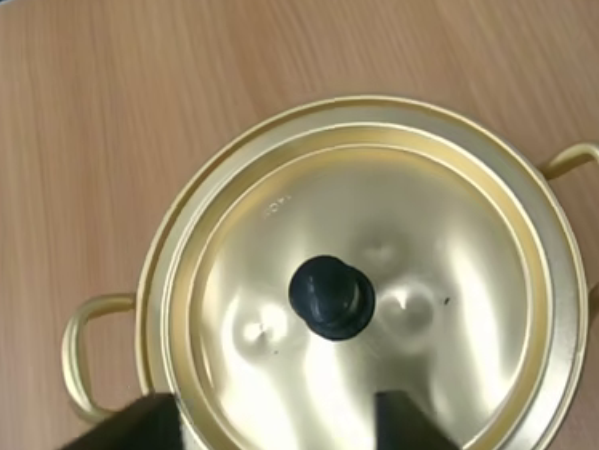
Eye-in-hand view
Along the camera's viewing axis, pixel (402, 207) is 24.1 cm out.
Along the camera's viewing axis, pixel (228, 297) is 25.2 cm out.
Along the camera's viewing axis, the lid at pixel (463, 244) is 23.0 cm out.
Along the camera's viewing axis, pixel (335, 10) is 36.5 cm out.
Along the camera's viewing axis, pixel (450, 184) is 23.8 cm out.
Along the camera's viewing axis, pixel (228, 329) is 24.8 cm out.
